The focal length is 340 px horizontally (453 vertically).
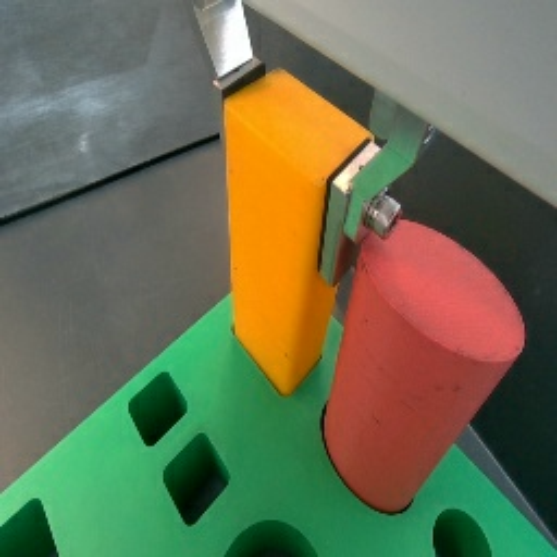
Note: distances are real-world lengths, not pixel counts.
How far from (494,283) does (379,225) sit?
0.155ft

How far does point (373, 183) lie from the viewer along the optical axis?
0.343 ft

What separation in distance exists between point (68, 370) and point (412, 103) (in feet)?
0.914

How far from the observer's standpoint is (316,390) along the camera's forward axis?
19.9 centimetres

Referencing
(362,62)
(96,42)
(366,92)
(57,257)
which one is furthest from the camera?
(96,42)

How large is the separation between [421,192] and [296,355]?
5.73 inches

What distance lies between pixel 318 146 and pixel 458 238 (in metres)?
0.160

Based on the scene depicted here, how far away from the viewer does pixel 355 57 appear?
0.079 meters

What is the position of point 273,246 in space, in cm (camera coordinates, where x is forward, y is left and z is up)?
(14.2, 0.0, 1.0)

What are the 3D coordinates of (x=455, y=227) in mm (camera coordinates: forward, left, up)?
(232, -126, 26)

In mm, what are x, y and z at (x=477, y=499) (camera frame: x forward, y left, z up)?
(170, -104, -84)

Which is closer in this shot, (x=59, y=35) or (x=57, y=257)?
(x=57, y=257)

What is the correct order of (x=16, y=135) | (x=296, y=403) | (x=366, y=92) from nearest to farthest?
(x=296, y=403), (x=366, y=92), (x=16, y=135)

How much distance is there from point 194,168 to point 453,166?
0.269m

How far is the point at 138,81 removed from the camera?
38.5cm

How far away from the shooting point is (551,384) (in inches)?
7.75

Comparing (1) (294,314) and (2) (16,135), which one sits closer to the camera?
(1) (294,314)

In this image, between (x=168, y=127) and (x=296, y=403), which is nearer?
(x=296, y=403)

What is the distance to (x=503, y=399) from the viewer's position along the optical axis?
21.9 centimetres

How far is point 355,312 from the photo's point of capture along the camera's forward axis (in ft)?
0.408

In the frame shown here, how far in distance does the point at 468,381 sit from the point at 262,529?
0.118 meters

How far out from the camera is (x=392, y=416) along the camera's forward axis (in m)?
0.125

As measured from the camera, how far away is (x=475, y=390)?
0.108 metres
